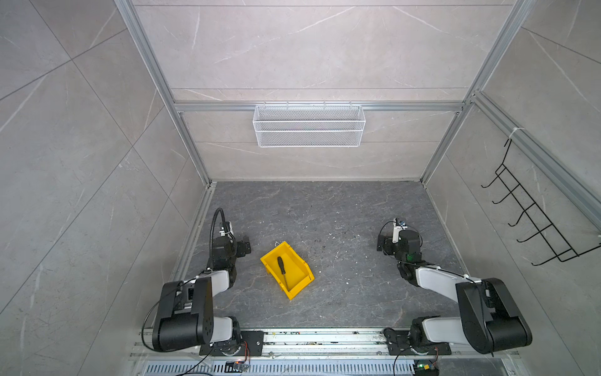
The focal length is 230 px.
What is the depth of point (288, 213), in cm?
109.4
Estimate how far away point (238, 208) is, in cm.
111.6
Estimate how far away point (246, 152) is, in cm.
113.7
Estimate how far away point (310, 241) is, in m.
1.00
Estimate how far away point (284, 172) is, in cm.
123.9
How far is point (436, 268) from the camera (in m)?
0.61
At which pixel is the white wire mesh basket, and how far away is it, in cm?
(279, 128), 90.4 cm
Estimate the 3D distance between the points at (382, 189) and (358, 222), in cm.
26.4
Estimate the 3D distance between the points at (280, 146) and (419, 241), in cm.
63.5
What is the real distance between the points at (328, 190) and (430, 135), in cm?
54.2
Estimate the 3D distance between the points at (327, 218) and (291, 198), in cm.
21.0
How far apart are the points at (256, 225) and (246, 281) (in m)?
0.26
